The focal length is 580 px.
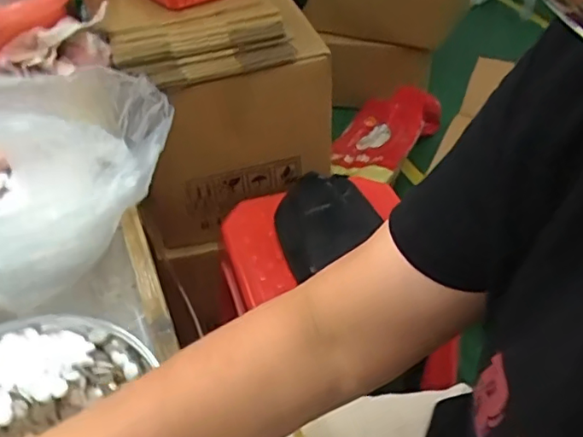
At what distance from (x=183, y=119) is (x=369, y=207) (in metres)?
0.293

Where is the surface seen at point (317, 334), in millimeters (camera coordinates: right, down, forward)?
(16, 71, 358)

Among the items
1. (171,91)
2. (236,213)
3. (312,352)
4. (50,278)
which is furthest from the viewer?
(236,213)

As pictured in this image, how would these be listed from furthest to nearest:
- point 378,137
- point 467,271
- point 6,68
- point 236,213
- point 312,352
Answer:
point 378,137 → point 236,213 → point 6,68 → point 312,352 → point 467,271

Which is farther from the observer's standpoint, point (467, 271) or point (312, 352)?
point (312, 352)

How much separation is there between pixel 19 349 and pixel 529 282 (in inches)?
15.99

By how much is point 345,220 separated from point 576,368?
565 mm

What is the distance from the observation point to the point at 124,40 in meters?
0.783

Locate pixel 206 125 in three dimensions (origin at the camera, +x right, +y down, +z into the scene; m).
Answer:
(-0.126, -0.136, 0.860)

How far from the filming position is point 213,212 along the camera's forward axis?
1.006 m

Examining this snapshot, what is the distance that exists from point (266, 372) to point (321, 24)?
1430mm

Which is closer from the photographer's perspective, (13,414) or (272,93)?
(13,414)

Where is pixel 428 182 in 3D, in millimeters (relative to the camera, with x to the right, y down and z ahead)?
(80, -21, 340)

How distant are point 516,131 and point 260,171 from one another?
29.19 inches

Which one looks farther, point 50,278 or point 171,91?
point 171,91

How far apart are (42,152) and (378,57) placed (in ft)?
4.390

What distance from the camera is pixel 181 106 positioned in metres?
0.823

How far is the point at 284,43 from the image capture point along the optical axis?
0.858 m

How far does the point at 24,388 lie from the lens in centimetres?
44.8

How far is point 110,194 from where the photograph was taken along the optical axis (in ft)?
1.820

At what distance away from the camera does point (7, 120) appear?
0.573 meters

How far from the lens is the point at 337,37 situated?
1.665 m

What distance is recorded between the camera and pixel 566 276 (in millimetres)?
255
